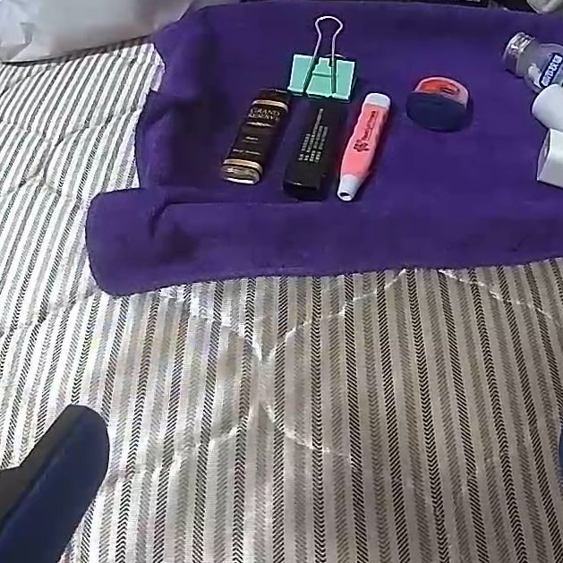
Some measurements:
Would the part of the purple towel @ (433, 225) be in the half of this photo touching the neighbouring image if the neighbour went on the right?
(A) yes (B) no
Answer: A
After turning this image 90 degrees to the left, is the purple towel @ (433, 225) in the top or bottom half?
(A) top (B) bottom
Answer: A
